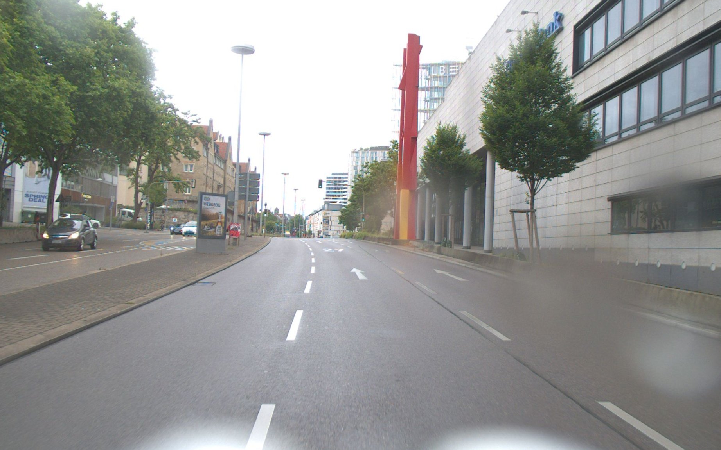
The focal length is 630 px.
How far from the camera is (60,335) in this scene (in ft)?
26.9

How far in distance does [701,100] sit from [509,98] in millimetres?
5816

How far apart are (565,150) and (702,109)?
4.14m

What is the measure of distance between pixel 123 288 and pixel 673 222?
1663 cm

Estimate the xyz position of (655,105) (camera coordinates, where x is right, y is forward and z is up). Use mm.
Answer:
(10856, 23119, 4216)

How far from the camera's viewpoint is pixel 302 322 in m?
10.1

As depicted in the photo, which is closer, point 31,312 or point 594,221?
point 31,312

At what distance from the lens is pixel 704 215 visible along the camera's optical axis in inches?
784

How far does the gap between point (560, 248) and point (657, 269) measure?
902cm

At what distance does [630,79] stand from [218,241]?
18.3 m

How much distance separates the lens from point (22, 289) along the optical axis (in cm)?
1312

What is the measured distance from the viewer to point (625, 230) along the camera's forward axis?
2375cm

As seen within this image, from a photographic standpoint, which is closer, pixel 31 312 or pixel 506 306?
pixel 31 312

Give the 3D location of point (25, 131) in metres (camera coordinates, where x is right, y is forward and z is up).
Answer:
(-16.38, 31.05, 4.36)

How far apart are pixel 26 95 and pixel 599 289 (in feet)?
94.6

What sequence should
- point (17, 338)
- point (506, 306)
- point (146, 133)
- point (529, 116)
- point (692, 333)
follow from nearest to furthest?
point (17, 338)
point (692, 333)
point (506, 306)
point (529, 116)
point (146, 133)

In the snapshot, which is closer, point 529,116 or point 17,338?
point 17,338

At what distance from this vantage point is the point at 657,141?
2140 cm

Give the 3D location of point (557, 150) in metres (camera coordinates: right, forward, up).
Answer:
(6.51, 20.78, 2.35)

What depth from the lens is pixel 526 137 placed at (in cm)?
2064

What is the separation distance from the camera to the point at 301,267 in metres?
23.1

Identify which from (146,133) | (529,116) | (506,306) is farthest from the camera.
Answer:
(146,133)

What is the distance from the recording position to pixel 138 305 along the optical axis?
1133 centimetres
